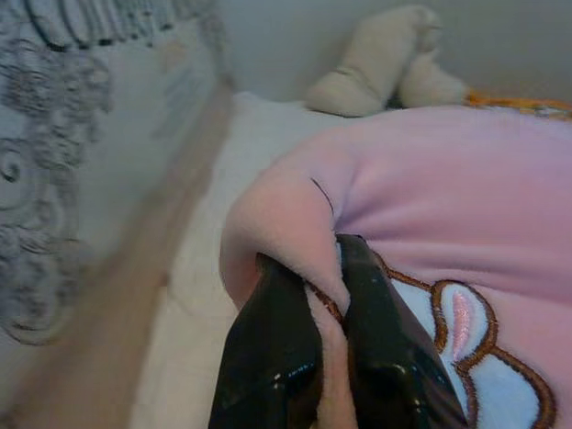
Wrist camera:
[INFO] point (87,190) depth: 0.320 m
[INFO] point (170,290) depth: 0.429 m
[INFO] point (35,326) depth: 0.247 m
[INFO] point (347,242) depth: 0.081 m
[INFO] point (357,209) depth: 0.107 m
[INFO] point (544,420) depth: 0.079 m
